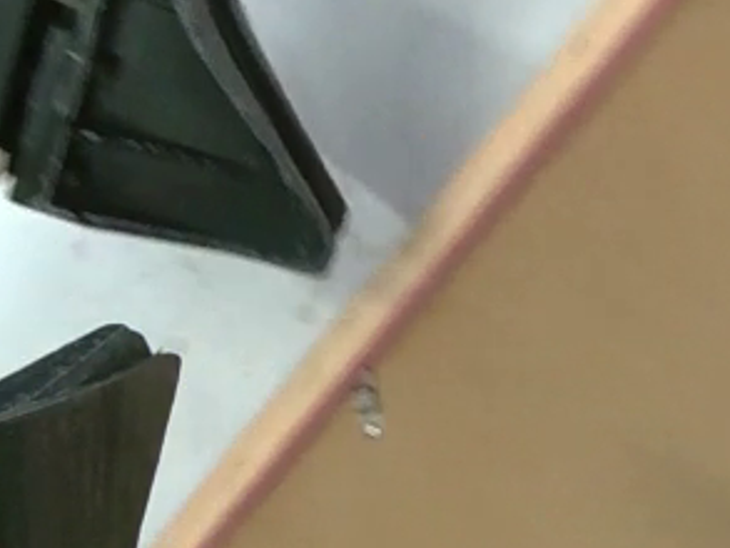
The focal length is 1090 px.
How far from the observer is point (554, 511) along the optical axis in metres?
0.316

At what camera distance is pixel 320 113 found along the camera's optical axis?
39.8 centimetres

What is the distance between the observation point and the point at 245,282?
0.410 meters

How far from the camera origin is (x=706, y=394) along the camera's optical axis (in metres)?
0.291

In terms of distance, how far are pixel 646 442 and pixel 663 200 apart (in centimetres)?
6.9

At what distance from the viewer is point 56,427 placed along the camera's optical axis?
0.117 m

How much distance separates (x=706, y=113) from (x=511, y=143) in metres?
0.058

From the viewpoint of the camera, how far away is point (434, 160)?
36.2cm

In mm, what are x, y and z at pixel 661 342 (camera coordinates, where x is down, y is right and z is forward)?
(19, 85, 301)

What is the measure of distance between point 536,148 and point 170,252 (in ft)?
0.577

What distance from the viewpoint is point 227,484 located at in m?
0.379

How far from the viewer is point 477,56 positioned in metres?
0.356

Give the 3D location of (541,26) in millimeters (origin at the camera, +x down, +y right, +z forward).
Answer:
(-80, 58, 342)

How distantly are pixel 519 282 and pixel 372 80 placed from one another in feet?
0.326

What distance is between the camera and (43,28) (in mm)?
278

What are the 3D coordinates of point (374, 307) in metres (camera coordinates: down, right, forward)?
(0.010, 0.005, 0.348)

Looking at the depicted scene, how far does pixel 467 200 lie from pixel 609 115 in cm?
5.0
